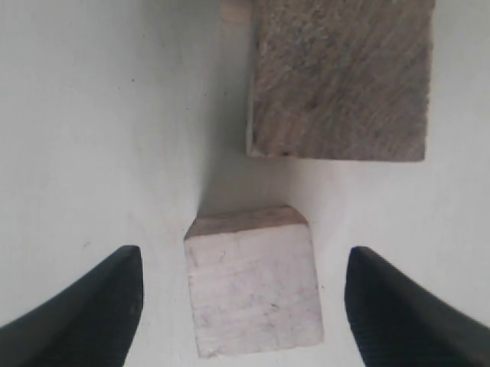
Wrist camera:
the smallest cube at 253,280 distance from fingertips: 0.6 inches
